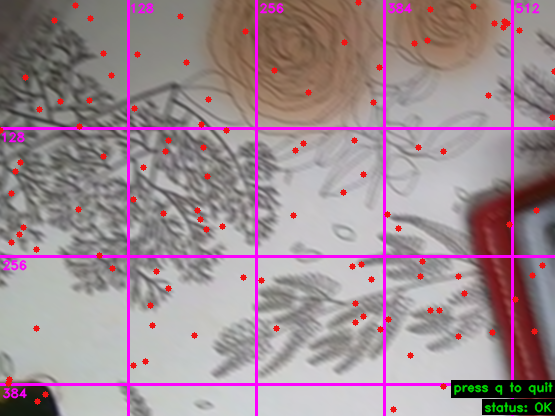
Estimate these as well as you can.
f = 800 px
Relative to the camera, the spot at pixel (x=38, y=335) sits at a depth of 6.8 inches.
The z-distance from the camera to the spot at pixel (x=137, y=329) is 7.1 inches.
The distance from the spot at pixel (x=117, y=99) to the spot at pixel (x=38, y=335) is 2.0 inches.
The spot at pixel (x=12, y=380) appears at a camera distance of 6.8 inches.
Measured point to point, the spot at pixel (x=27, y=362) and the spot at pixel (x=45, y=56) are 2.4 inches apart.
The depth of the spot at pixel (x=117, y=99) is 6.8 inches.
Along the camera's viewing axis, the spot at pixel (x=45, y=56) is 6.6 inches out.
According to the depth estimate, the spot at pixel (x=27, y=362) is 6.8 inches from the camera.
